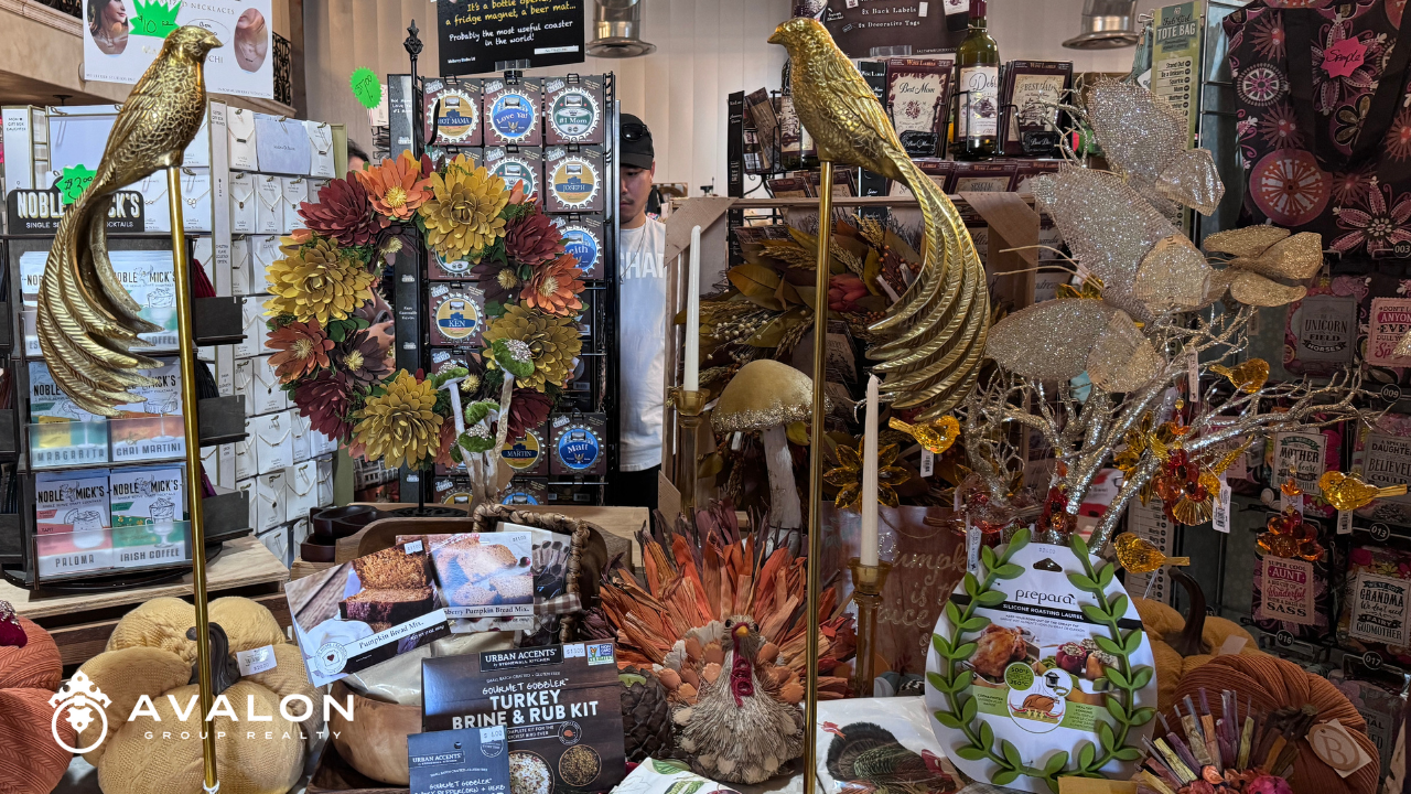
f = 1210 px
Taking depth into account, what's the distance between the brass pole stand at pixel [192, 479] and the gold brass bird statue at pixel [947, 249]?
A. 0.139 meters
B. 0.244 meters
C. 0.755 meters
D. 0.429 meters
C
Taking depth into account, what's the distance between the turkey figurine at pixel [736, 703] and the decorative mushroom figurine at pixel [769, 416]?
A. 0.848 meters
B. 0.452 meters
B
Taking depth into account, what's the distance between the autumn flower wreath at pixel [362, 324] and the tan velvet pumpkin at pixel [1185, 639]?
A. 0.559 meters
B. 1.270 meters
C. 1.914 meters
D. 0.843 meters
B
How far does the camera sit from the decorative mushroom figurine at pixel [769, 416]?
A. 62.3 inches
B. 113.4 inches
A
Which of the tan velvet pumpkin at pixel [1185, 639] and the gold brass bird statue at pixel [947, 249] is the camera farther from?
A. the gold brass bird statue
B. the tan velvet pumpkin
B
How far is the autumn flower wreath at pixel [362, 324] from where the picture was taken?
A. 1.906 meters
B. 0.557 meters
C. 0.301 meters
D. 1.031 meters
A
